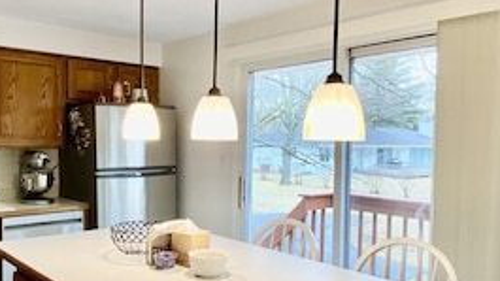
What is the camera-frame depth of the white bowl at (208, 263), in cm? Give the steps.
Opposite edges: (188, 263), (227, 263)
Actual span across the view: about 14.2 cm
Span in pixels = 227 - 188 = 39 px
Focal length: about 480 px
Depth = focal length * actual span / span in pixels = 480 * 14.2 / 39 = 174.8 cm
